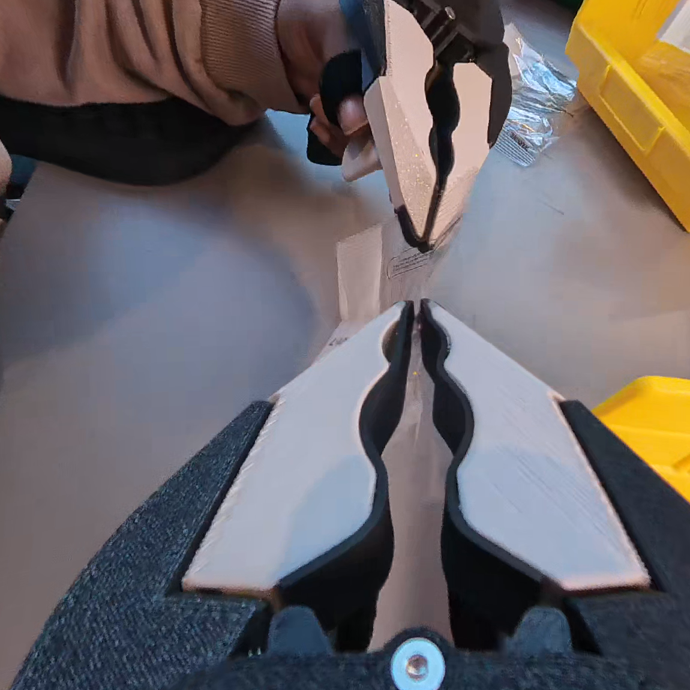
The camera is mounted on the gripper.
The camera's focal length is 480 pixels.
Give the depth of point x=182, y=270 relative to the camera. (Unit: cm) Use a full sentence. Looking through the camera, point x=182, y=270 is about 29.6 centimetres away.
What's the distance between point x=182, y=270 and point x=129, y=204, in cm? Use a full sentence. The segment joining point x=182, y=270 and point x=129, y=204 has a length of 6.5 centimetres.
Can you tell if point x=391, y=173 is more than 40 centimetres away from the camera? No.
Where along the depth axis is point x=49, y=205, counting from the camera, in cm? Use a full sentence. In camera coordinates, point x=49, y=205 has a depth of 32.3 centimetres.
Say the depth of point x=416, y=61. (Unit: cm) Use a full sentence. From the viewpoint of this photo, point x=416, y=61 is 20.0 centimetres away.
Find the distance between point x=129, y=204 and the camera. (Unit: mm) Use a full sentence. Along the camera's viewing axis, point x=129, y=204 is 325 millimetres out.
